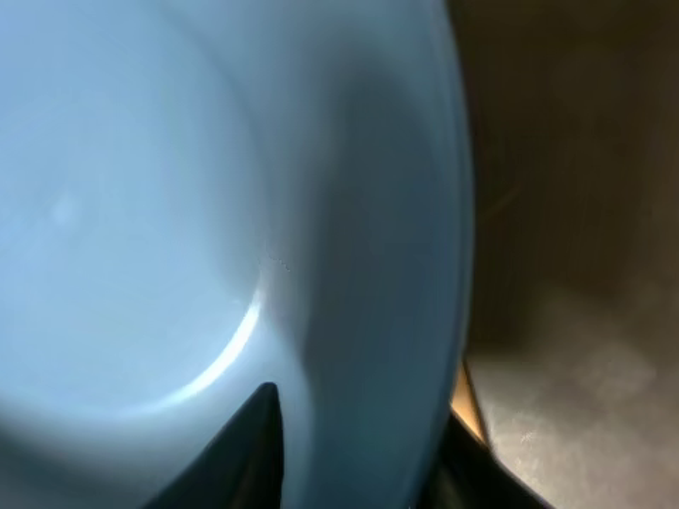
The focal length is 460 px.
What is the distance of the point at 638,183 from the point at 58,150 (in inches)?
5.32

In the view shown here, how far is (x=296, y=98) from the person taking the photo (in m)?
0.102

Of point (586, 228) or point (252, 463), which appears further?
point (586, 228)

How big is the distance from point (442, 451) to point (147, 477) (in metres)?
0.085

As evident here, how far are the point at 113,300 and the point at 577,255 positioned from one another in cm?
11.2

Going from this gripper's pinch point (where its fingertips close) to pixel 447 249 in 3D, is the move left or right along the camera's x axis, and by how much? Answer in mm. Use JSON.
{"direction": "right", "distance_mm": 25}

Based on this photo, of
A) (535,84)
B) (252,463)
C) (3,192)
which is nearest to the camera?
(252,463)

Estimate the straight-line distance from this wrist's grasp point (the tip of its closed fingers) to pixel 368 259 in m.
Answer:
0.035

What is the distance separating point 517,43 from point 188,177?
0.259 feet

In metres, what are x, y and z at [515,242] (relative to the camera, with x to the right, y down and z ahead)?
(0.039, -0.003, 0.103)

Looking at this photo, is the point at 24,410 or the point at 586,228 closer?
the point at 586,228

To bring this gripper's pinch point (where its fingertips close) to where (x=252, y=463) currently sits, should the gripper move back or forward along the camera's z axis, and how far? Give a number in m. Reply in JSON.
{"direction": "back", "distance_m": 0.027}

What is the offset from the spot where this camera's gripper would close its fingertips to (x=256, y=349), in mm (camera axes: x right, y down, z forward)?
(-19, -12, 14)

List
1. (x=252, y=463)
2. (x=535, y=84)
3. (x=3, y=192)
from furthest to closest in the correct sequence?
(x=3, y=192)
(x=535, y=84)
(x=252, y=463)

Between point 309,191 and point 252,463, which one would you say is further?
point 309,191

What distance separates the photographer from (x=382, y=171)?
0.334ft

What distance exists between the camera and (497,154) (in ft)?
0.331

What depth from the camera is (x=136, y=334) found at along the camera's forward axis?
0.381 feet

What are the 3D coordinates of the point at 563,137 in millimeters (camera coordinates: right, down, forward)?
(48, -25, 98)

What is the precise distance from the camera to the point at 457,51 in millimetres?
99

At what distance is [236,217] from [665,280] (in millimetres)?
95

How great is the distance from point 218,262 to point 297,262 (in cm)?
2.0

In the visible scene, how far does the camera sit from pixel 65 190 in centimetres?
11.6

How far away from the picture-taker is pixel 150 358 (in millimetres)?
116

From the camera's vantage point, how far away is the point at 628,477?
105 mm

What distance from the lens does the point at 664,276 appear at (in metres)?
0.097

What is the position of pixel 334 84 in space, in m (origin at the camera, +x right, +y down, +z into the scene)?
(-0.001, -0.037, 0.100)
